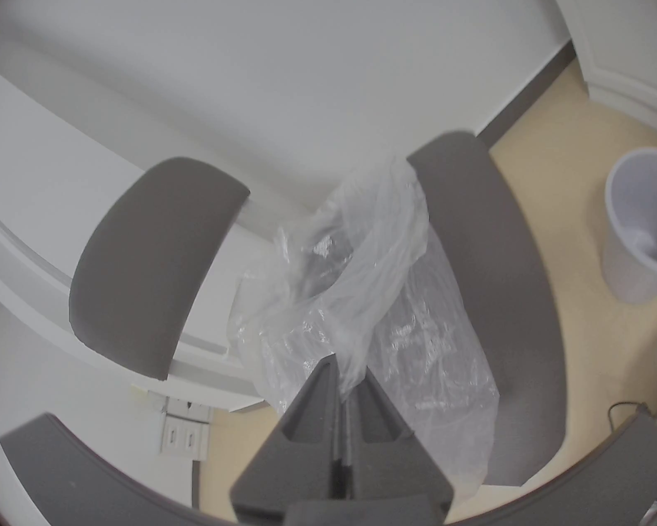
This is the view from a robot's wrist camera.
The range from the camera to the spot at x=151, y=162 is 0.360 meters.
For the spot at x=519, y=303 versus the spot at x=207, y=256, the deeper object is the spot at x=207, y=256.
The spot at x=202, y=255 appears at a camera distance of 0.330 meters.
The spot at x=294, y=87 appears at a camera distance of 0.478 meters.
The spot at x=285, y=197 sits 0.695 meters from the camera.
The z-distance from the camera to the spot at x=263, y=215 is 0.455 meters.
The 3D distance between the spot at x=207, y=256 and the spot at x=294, y=87 comes to 0.502 meters.
